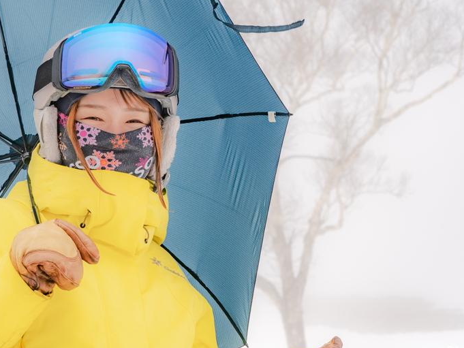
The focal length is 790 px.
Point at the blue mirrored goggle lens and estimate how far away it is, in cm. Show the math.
Position in the image: (114, 52)
Opposite edges: (63, 55), (169, 59)
Apparent span = sqrt((169 - 63)^2 + (59 - 55)^2) = 106 px
Actual span ≈ 17.4 cm
Distance = focal length * actual span / apparent span = 790 * 17.4 / 106 = 129.7 cm
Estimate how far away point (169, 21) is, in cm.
158.1
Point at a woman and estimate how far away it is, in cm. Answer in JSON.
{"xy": [99, 310], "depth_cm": 117.9}
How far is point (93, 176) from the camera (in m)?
1.229
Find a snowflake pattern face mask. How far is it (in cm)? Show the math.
Position in the image: (107, 149)
Opposite edges: (57, 139), (152, 156)
Apparent span = sqrt((152 - 57)^2 + (156 - 139)^2) = 97 px
Actual span ≈ 15.8 cm
Distance = focal length * actual span / apparent span = 790 * 15.8 / 97 = 128.7 cm
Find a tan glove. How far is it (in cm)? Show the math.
Position in the image: (52, 255)
Opposite edges: (11, 258), (98, 252)
Apparent span = sqrt((98 - 11)^2 + (258 - 252)^2) = 87 px
Actual span ≈ 10.9 cm
Distance = focal length * actual span / apparent span = 790 * 10.9 / 87 = 99.0 cm
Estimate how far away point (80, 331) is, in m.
1.151
